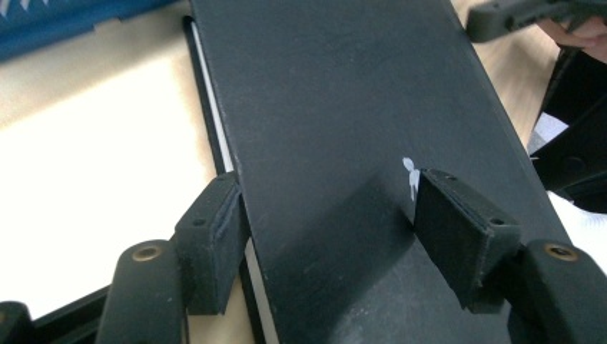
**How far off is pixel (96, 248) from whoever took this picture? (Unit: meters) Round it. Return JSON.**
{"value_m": 0.10}

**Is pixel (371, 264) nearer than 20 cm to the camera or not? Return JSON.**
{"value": true}

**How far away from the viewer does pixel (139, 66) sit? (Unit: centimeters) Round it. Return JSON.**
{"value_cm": 13}

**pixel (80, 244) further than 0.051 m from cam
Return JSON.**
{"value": true}

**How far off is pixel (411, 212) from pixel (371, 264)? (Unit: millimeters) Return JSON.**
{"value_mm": 23}

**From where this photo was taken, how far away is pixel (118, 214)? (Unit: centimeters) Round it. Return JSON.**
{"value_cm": 11}

